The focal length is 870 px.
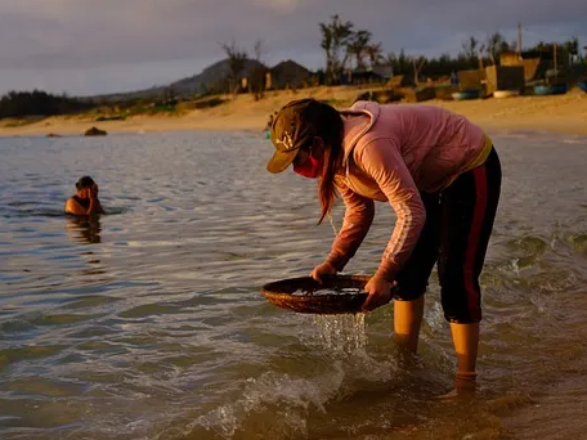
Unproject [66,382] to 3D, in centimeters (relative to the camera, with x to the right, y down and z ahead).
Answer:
(-119, 85, 452)

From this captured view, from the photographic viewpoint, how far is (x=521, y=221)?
9507 millimetres

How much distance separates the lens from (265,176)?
60.0 feet

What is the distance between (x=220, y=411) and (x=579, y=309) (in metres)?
2.84

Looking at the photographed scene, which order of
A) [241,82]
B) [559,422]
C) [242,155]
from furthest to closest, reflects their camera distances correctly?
[241,82] > [242,155] > [559,422]

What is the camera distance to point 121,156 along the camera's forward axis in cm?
3011

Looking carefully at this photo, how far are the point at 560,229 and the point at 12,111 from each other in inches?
2801

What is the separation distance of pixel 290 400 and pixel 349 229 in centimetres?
87

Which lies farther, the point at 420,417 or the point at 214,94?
the point at 214,94

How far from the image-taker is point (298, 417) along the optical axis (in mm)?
3939

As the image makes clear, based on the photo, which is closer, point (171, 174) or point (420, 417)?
point (420, 417)

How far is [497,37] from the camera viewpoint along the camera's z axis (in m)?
51.8

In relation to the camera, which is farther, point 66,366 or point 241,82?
point 241,82

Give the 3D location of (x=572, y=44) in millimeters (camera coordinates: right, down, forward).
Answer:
(15277, -9635, 47800)

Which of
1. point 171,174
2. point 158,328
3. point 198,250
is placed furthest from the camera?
point 171,174

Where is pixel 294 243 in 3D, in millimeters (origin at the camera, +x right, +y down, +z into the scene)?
(6, 246, 8953)

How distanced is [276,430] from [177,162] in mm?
21295

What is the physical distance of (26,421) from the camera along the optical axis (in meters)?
3.99

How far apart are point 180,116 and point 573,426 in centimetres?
5472

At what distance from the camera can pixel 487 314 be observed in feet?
18.7

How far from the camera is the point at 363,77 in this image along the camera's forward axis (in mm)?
52288

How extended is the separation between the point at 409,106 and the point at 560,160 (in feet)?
46.4

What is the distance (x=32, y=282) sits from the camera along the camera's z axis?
7.39 m
